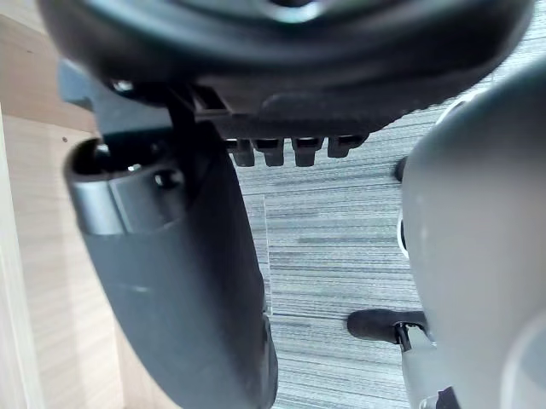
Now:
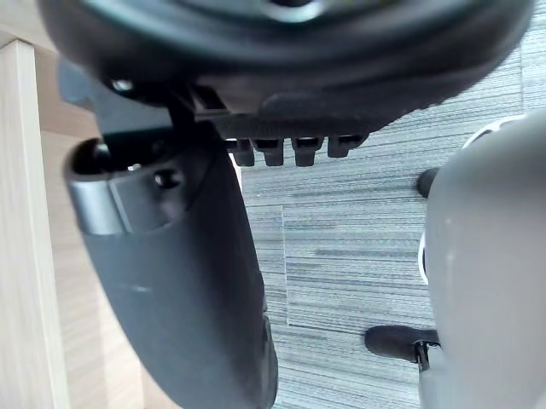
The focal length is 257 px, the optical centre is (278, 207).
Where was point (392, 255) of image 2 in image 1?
[372, 241]
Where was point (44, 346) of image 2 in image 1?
[13, 342]
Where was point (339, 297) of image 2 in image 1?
[321, 284]
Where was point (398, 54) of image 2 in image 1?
on the gripper
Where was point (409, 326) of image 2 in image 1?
[389, 309]
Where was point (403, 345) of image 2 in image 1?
[383, 327]
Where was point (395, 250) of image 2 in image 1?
[375, 236]
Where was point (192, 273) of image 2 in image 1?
on the gripper
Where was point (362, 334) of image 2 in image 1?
[344, 319]
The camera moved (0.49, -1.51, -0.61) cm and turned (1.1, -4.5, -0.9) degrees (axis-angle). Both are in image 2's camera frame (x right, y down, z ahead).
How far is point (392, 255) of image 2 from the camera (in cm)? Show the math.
In image 1: (372, 241)
Lens distortion: small
Without the rotation = (372, 241) rotated by (-1.1, 4.5, 0.9) degrees = (395, 249)
Parallax in y = 249 - 255 = -6 px, too small to triangulate
Depth ≈ 56.9 cm
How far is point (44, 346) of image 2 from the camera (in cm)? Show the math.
In image 1: (13, 342)
Lens distortion: too large to triangulate
Depth ≈ 30.1 cm
